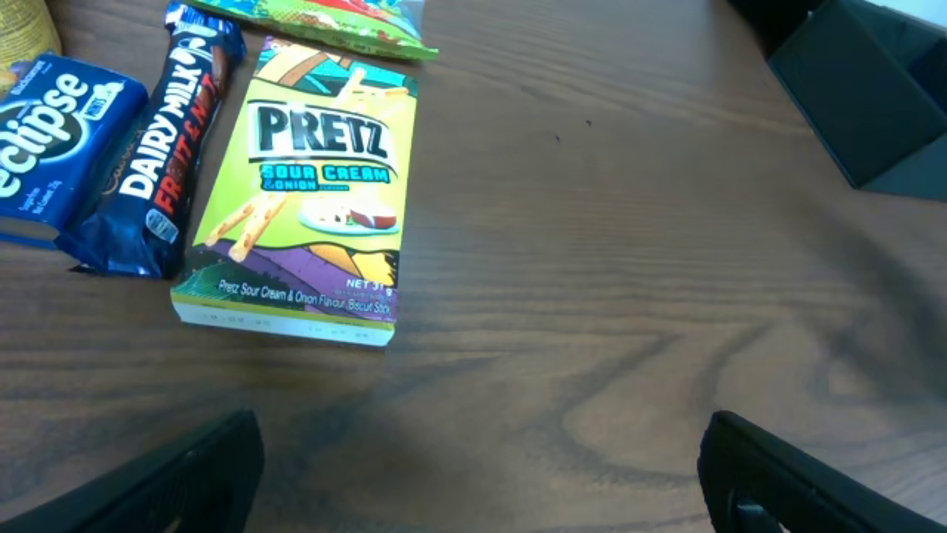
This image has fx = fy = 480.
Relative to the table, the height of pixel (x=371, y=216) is 3.1 cm.
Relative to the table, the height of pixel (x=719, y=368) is 0.0 cm.
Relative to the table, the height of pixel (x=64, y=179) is 2.4 cm.
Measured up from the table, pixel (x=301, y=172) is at 3.1 cm.
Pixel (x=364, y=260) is 3.1 cm above the table.
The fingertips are 10.2 cm off the table.
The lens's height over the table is 19.5 cm.
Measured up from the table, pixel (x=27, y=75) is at 2.3 cm.
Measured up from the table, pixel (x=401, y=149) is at 2.9 cm.
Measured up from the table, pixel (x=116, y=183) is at 2.8 cm.
